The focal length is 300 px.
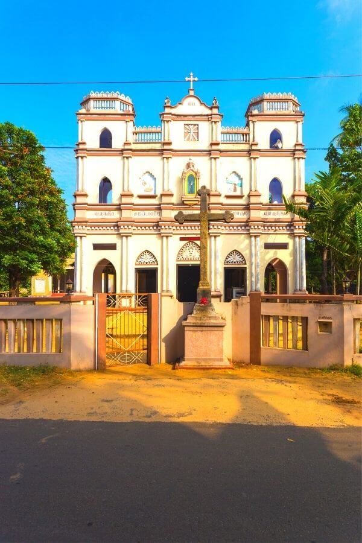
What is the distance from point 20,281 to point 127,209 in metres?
6.62

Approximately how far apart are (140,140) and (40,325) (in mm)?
13893

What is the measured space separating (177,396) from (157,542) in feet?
9.23

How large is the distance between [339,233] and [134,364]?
7.14 meters

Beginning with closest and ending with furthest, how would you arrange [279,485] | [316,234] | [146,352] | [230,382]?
1. [279,485]
2. [230,382]
3. [146,352]
4. [316,234]

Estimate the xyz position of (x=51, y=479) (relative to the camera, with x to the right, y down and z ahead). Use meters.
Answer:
(-1.19, 1.92, 2.77)

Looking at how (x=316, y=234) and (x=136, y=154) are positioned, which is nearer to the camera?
(x=316, y=234)

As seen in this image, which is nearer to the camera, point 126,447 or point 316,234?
point 126,447

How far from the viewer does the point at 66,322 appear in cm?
674

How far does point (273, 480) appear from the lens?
2758mm

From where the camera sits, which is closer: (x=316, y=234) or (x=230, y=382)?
(x=230, y=382)

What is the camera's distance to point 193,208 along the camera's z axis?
1695cm

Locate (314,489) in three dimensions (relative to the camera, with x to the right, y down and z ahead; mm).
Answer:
(1175, 1927, 2648)

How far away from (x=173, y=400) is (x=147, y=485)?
2.03 m

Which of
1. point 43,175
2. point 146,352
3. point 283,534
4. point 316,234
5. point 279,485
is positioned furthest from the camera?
point 43,175

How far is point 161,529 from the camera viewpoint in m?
2.20

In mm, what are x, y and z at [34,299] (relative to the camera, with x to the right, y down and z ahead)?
(-3344, 641, 6852)

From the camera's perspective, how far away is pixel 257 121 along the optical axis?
17531 mm

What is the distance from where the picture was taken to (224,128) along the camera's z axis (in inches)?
698

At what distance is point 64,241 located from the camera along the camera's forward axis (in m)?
15.2

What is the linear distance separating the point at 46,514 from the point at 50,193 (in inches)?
588

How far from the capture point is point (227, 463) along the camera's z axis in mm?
3021

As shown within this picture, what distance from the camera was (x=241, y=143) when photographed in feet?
57.3
